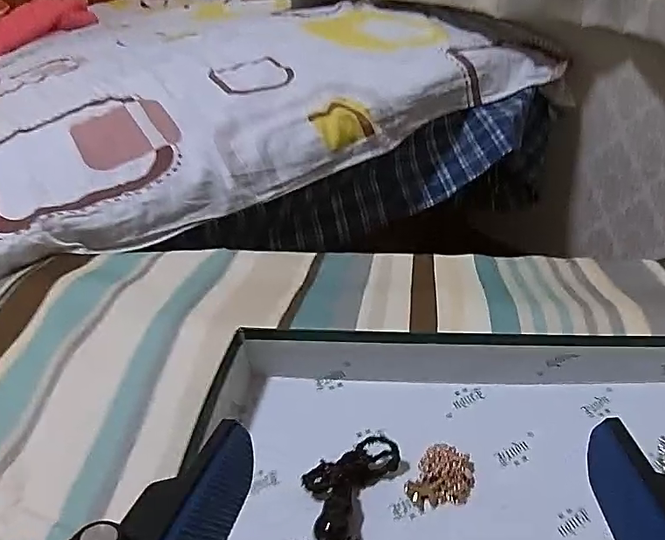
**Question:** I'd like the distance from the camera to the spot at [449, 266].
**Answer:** 414 millimetres

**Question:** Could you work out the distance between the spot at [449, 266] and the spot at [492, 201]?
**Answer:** 698 millimetres

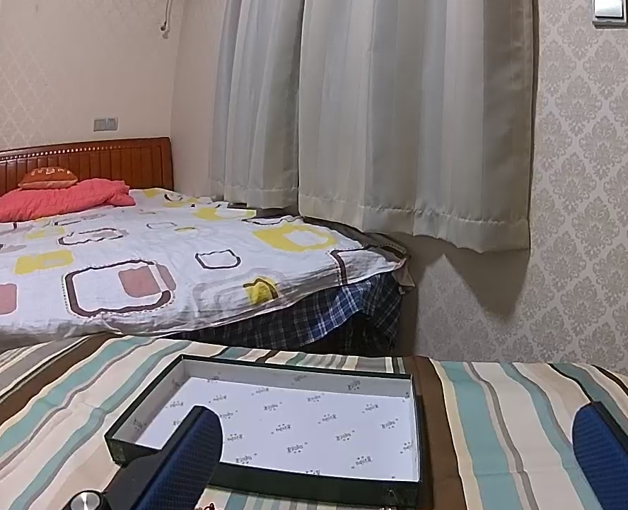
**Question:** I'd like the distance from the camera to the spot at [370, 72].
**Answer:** 1115 millimetres

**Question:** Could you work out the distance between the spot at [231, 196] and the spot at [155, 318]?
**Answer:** 1048 millimetres

